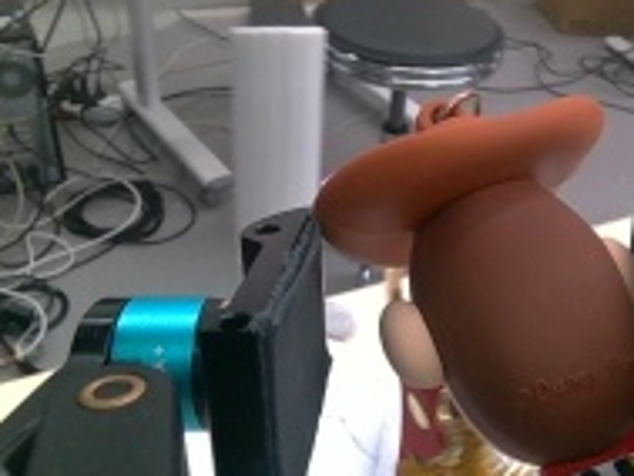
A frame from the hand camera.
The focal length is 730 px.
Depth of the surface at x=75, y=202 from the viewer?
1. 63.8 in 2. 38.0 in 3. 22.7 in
1. 63.8 in
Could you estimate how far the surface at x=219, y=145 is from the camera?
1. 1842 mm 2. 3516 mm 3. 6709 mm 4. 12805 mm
1. 1842 mm
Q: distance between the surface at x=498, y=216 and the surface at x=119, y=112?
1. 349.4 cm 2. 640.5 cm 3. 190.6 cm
3. 190.6 cm
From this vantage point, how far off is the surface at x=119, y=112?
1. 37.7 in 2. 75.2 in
2. 75.2 in
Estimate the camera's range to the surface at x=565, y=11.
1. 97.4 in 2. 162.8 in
1. 97.4 in
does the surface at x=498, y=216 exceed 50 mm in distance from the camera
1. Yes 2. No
1. Yes
